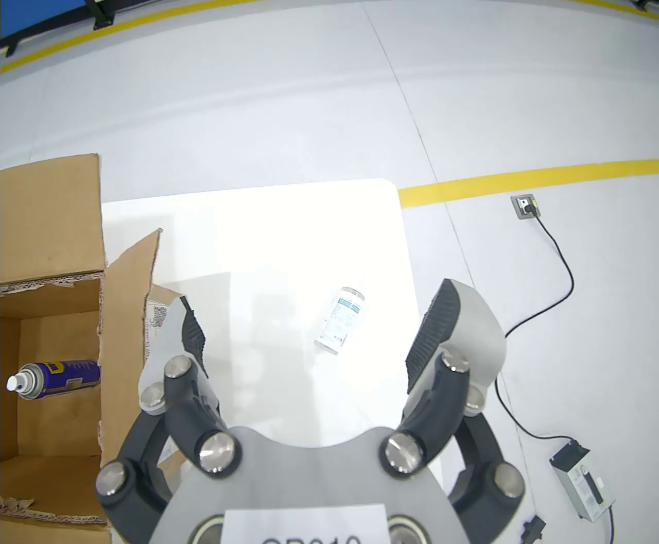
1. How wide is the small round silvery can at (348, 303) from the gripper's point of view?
3.4cm.
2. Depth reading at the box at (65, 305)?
32.6cm.
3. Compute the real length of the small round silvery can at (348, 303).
9.1cm.
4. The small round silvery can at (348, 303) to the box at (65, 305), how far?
38.8cm.
